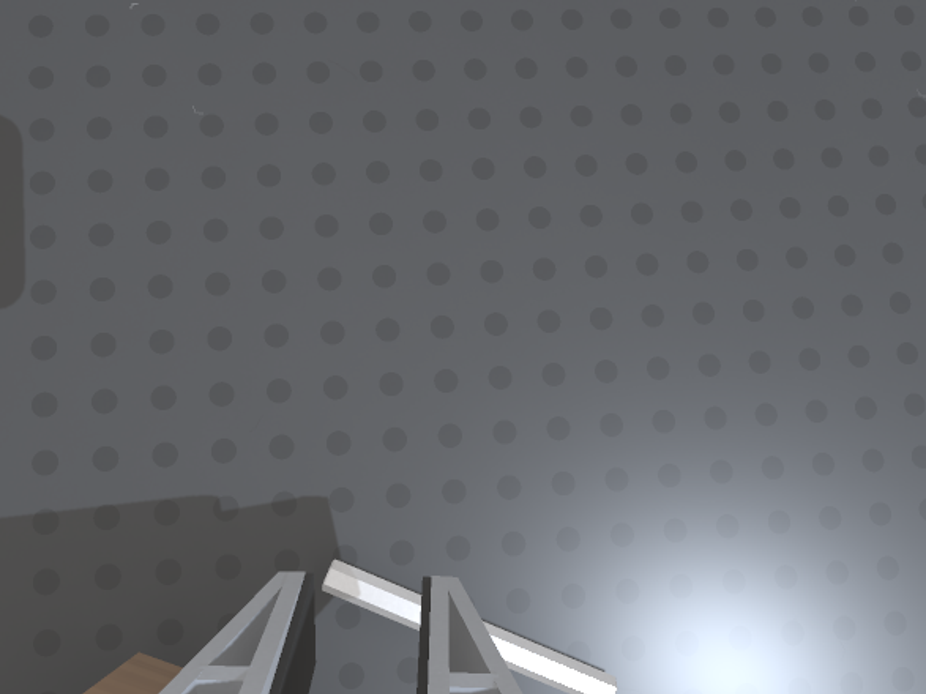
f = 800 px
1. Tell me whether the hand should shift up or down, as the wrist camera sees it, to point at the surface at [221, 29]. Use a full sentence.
For the jaws to point directly at the surface at [221, 29], the camera frame direction is up.
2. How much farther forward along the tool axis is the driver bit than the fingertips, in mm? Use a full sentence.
Moving straight along its axis, the tool tip reaches the level of the driver bit after 27 mm.
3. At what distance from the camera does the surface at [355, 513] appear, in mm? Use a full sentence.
Seen from the camera, the surface at [355, 513] lies at a depth of 169 mm.
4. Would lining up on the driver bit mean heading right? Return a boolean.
true
